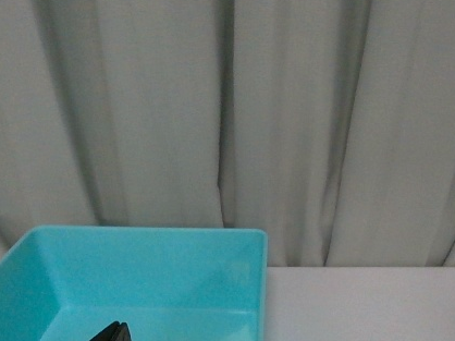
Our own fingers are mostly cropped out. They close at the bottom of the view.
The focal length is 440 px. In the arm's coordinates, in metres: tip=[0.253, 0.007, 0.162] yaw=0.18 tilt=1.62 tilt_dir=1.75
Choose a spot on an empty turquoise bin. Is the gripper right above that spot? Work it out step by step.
Empty turquoise bin: at (151, 231)
Spot straight below the gripper: below the image
Gap right in the image ~ -0.112 m
Gap up in the image ~ 0.304 m
Image right, in the arm's axes = (cos(yaw), sin(yaw)) = (cos(0.18), sin(0.18)) = (0.984, 0.179)
Image up, in the arm's axes = (-sin(yaw), cos(yaw)) = (-0.179, 0.984)
Move = gap right * image right + gap up * image up = -0.112 * (0.984, 0.179) + 0.304 * (-0.179, 0.984) = (-0.165, 0.279) m
New position = tip + move = (0.253, 0.007) + (-0.165, 0.279) = (0.088, 0.286) m
Distance to move = sqrt((-0.165)**2 + 0.279**2) = 0.324 m
Lined up (within 0.02 m)? 0.324 >= 0.02, so no
